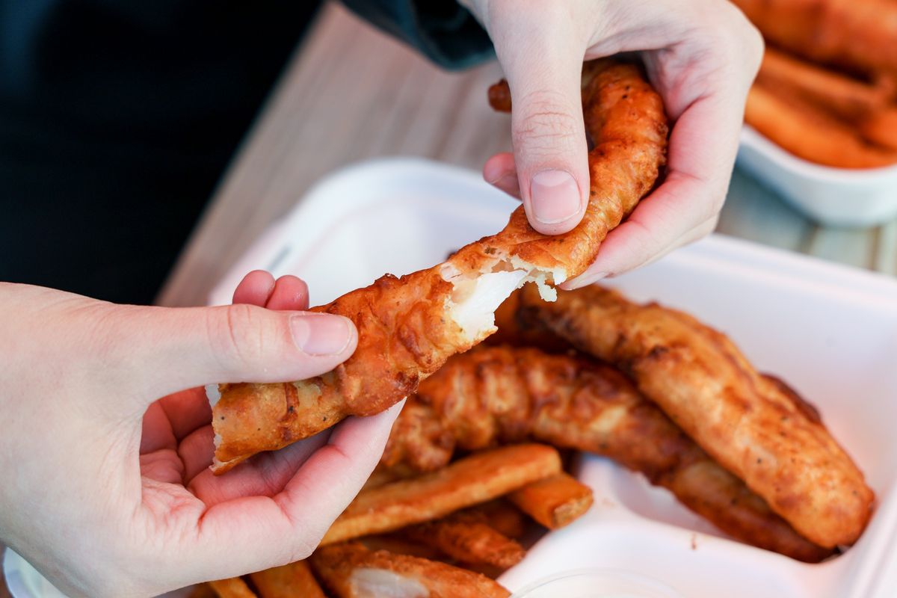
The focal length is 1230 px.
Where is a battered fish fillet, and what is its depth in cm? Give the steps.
Location: (457, 287)
Endpoints: (216, 470), (664, 122)
Size in the image = √((664 − 216)² + (470 − 122)²) = 567 px
True size ≈ 15.3 cm
Distance = focal length × true size ÷ size in the image = 1230 × 15.3 ÷ 567 = 33.2 cm
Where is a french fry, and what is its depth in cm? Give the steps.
Location: (443, 490)
Endpoints: (321, 540), (556, 453)
Size in the image = √((556 − 321)² + (540 − 453)²) = 251 px
True size ≈ 7.8 cm
Distance = focal length × true size ÷ size in the image = 1230 × 7.8 ÷ 251 = 38.2 cm
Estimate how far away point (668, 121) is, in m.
0.390
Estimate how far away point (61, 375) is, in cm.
31.1
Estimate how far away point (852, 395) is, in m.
0.442
